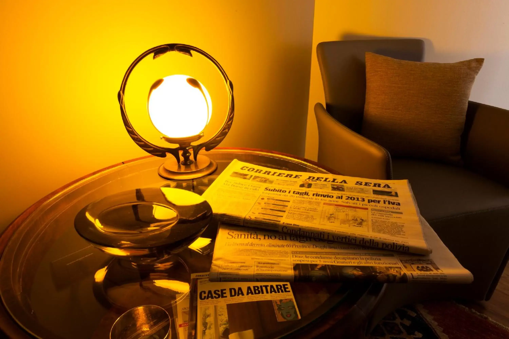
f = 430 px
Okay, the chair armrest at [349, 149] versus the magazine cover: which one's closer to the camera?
the magazine cover
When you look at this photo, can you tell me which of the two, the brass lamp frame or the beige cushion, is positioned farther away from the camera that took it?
the beige cushion
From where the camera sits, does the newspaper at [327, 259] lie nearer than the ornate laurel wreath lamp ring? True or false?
true
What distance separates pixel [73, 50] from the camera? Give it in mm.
1059 mm
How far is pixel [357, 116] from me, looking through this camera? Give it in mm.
1565 mm
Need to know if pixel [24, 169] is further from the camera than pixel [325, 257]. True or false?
true
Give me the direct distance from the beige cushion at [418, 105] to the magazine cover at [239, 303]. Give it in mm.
981 mm
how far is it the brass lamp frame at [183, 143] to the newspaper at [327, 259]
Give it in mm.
457 mm
